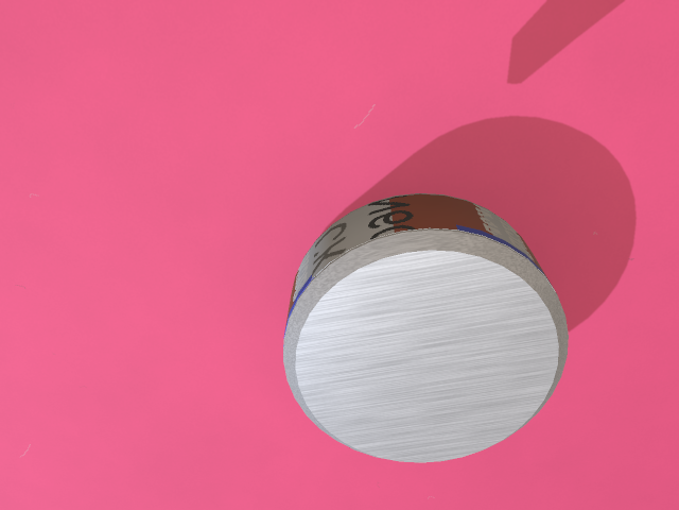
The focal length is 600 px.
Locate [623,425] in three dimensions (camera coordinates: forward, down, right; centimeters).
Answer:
(23.1, 6.6, 11.0)

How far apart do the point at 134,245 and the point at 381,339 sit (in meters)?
0.089

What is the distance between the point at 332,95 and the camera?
17.5cm

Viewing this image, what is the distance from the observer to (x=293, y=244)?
0.649ft

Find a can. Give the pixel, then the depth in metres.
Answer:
(422, 329), 0.170 metres

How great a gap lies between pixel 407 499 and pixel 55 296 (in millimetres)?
161

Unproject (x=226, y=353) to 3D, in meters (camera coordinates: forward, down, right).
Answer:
(0.218, 0.036, -0.041)

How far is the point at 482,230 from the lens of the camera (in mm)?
166

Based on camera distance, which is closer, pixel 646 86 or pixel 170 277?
pixel 646 86

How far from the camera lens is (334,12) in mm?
165

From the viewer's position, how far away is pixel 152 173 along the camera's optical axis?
0.614 feet

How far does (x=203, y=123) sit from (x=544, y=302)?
0.367 feet

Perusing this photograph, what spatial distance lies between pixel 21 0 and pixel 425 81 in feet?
0.375

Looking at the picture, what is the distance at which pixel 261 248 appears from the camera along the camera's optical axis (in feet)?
0.651

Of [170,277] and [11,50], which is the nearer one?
[11,50]

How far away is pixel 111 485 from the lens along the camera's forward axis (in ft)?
0.820

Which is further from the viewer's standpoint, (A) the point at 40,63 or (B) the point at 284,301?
(B) the point at 284,301

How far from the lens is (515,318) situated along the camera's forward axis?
0.552 feet
